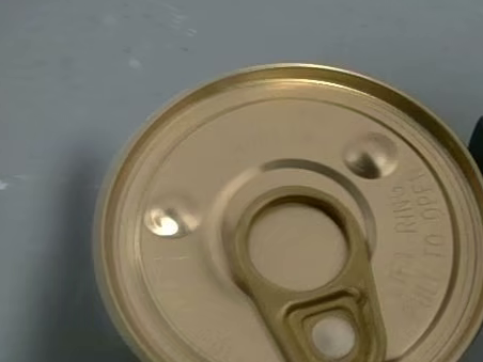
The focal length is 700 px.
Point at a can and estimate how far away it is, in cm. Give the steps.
Pixel: (297, 241)
Opposite edges: (126, 148), (468, 345)
Apparent size = √((468 − 126)² + (345 − 148)²) = 395 px
True size ≈ 5.9 cm
Distance = focal length × true size ÷ apparent size = 700 × 5.9 ÷ 395 = 10.5 cm
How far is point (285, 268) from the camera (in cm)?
10.5
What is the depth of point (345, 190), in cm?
11.1
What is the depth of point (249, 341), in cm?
10.1
